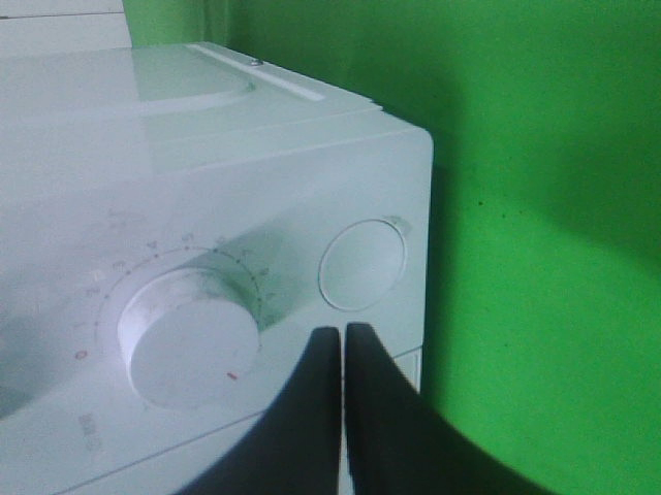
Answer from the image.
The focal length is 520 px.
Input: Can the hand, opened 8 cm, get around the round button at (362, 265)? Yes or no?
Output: yes
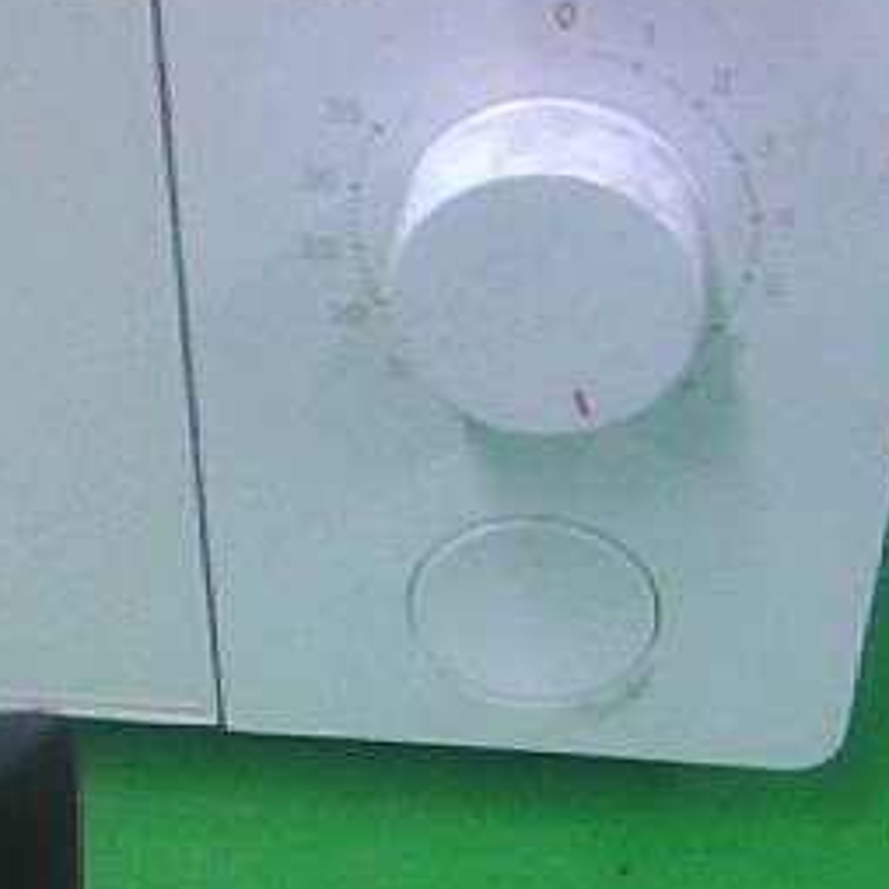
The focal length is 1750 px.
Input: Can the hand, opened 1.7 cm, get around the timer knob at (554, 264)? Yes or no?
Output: no
